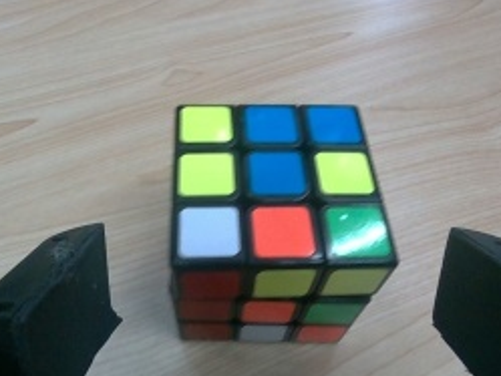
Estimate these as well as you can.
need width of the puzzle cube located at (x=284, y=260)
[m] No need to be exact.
0.06 metres.
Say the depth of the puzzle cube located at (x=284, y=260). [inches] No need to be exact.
4 inches.
